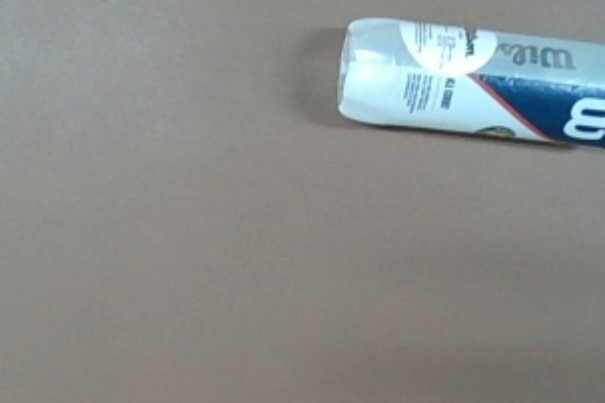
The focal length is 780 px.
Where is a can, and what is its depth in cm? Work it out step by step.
Position in the image: (412, 74)
Edge pixels: (487, 134), (498, 33)
Apparent span = √((498 − 487)² + (134 − 33)²) = 102 px
Actual span ≈ 7.1 cm
Depth = focal length × actual span / apparent span = 780 × 7.1 / 102 = 54.3 cm
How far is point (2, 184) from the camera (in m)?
0.631
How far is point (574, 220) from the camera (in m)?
0.633
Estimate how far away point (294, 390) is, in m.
0.664
